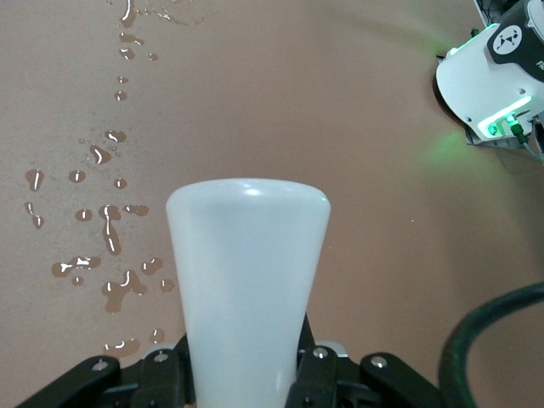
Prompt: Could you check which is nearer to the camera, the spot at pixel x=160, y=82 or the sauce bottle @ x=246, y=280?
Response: The sauce bottle @ x=246, y=280.

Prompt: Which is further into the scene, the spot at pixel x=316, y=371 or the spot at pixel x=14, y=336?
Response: The spot at pixel x=14, y=336.

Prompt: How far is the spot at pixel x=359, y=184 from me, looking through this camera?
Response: 16.6 inches.

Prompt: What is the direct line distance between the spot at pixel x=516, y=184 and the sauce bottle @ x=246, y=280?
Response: 24.4 inches.

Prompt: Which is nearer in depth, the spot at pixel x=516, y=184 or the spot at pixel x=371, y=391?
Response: The spot at pixel x=371, y=391.

